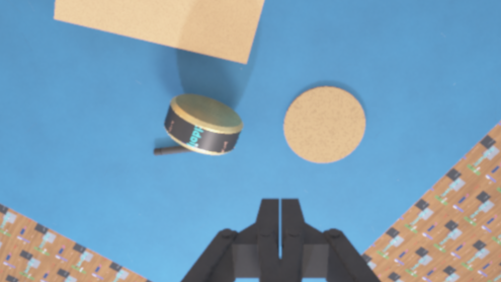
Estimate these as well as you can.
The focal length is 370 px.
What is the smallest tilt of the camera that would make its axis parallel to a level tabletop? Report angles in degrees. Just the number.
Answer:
66
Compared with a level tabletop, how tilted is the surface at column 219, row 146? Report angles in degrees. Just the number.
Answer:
36
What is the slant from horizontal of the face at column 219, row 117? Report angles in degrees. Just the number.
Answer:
90
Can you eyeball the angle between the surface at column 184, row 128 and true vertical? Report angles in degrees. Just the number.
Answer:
68
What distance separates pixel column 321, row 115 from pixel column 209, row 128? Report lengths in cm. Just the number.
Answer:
15
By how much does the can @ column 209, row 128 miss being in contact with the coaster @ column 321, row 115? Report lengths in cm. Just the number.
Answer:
6
